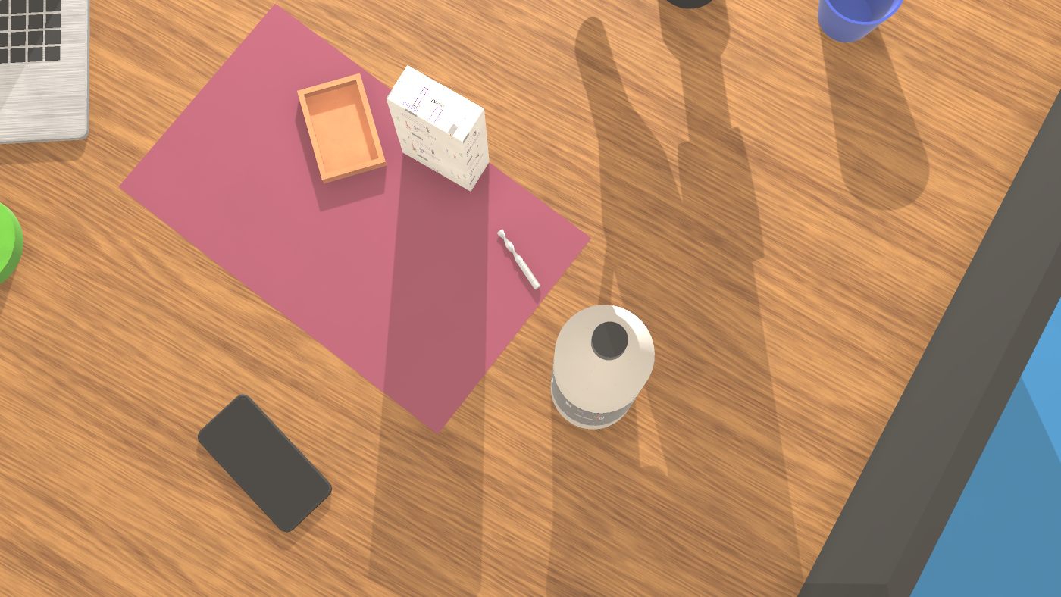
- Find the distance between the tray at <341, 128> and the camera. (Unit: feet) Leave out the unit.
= 4.8
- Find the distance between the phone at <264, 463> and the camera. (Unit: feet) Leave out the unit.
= 4.6
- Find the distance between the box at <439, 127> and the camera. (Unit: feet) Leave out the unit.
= 4.3
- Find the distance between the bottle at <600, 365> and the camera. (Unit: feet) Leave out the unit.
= 3.8
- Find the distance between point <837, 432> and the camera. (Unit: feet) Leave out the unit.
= 4.7
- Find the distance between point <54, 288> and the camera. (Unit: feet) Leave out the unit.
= 4.7
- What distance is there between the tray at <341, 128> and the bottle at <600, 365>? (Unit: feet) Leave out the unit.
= 1.6
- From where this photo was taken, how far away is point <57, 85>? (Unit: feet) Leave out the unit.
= 4.8
